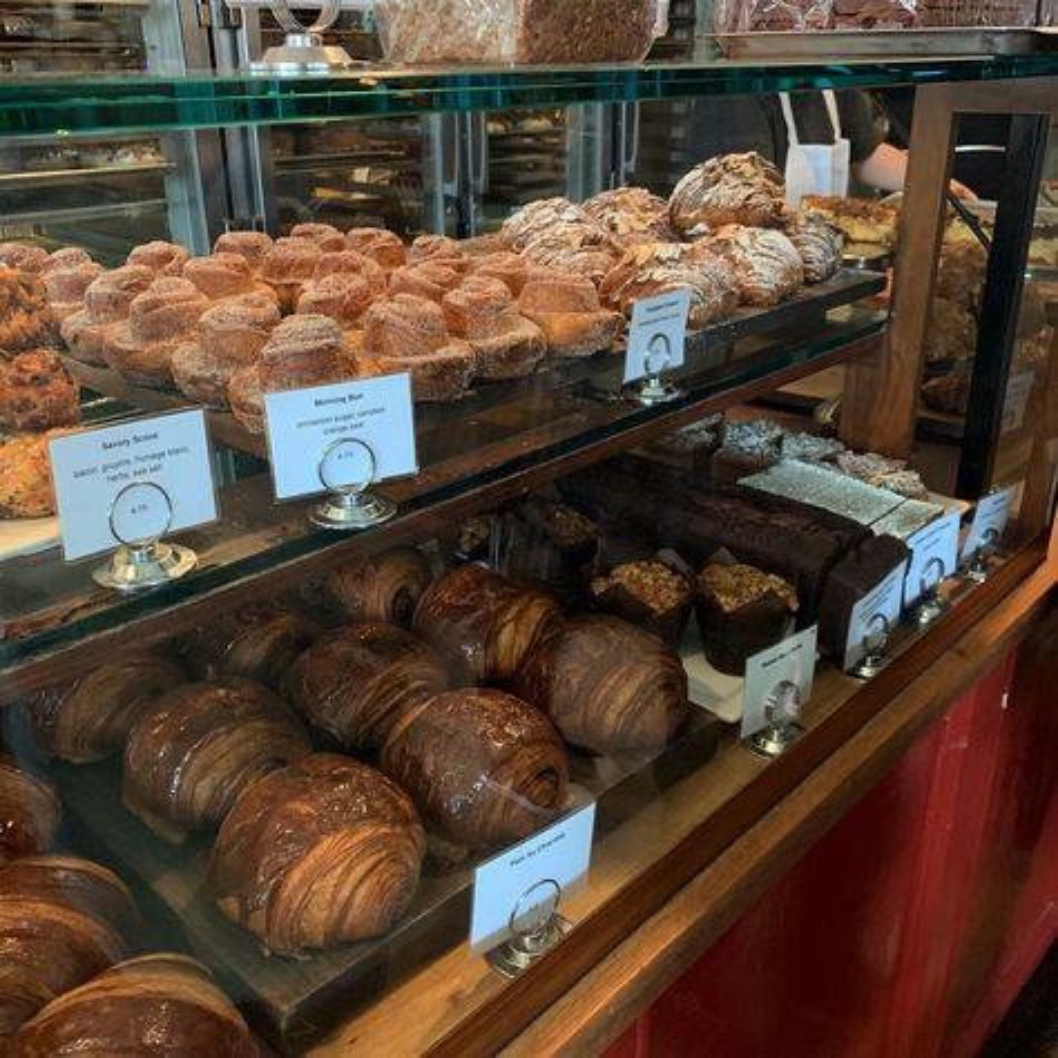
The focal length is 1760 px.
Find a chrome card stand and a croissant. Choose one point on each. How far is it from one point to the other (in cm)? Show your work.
Chrome card stand: at (143, 541), depth ≈ 91.8 cm
Croissant: at (318, 855), depth ≈ 97.8 cm
Difference across the image ≈ 19.4 cm
Depth difference = 97.8 - 91.8 = 6.0 cm
Distance = sqrt(difference across the image^2 + depth difference^2) = sqrt(19.4^2 + 6.0^2) = 20.3 cm
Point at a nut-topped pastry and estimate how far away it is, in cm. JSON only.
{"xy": [672, 277], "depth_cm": 134.1}
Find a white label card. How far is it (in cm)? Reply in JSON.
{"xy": [132, 483], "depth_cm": 90.4}
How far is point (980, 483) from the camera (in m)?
1.68
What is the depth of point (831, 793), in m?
1.28
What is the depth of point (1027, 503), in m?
1.71
